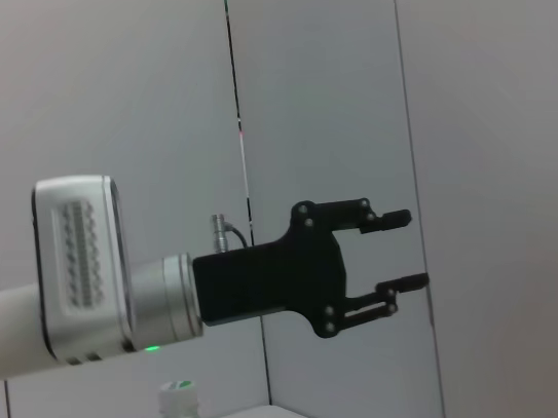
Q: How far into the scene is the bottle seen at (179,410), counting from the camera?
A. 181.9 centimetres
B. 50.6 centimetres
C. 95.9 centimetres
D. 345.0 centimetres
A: B
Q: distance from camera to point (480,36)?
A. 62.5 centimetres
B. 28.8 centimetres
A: A
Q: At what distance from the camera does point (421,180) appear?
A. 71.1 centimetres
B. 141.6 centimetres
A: A
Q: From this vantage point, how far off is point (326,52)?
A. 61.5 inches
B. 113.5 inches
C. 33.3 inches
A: C
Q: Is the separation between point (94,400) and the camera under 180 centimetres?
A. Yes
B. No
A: A
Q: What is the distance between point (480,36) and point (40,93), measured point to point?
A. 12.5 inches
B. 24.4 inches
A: B
